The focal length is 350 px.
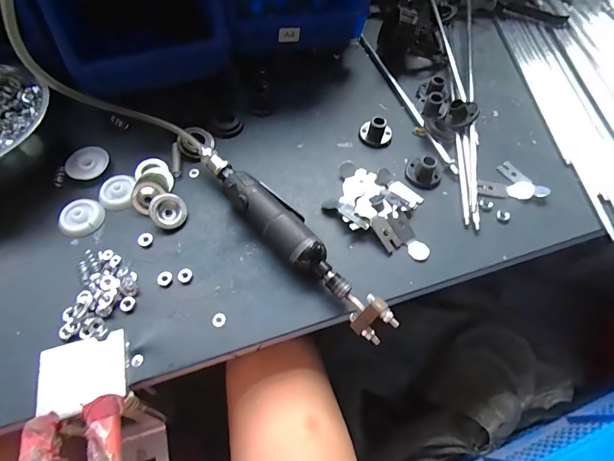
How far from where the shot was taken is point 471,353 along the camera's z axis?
2.108 feet

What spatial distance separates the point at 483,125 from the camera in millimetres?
495

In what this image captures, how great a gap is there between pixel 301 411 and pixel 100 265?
25.8 centimetres

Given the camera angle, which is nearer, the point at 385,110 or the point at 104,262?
the point at 104,262

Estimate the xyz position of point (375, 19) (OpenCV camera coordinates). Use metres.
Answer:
(0.112, -0.351, 0.594)

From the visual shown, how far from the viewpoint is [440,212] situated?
42.2cm

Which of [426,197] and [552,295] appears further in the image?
[552,295]

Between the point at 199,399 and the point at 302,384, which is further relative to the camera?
the point at 199,399

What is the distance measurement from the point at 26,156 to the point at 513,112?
61.6 cm

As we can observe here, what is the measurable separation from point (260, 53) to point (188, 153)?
0.214 m

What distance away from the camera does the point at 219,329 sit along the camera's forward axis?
1.108 feet

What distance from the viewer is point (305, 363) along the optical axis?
15.44 inches

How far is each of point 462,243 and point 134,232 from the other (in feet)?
1.205

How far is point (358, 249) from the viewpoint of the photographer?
0.392 meters

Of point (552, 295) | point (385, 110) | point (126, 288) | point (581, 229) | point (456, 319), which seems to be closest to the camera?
point (126, 288)

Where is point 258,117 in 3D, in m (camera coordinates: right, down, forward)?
(-0.067, -0.155, 0.478)

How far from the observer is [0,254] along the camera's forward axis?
1.206 ft

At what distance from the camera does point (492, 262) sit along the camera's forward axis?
0.393 m

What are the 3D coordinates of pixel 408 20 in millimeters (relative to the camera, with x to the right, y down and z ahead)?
(139, -291, 497)

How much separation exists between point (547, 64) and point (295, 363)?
0.579 m

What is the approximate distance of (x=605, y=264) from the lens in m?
0.876

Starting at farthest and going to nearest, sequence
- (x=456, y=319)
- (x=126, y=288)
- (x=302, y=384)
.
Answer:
(x=456, y=319) → (x=302, y=384) → (x=126, y=288)

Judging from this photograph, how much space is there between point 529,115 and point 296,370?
18.30 inches
